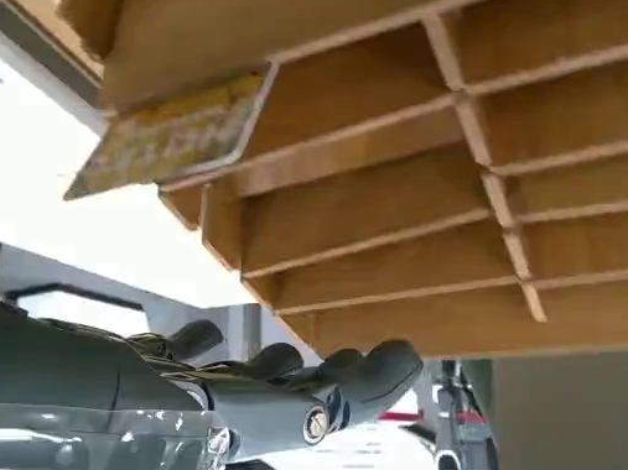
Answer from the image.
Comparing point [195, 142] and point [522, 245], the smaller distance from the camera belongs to point [195, 142].
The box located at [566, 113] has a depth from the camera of 15 cm.
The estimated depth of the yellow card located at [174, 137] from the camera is 14 cm.
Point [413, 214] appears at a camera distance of 18 cm.
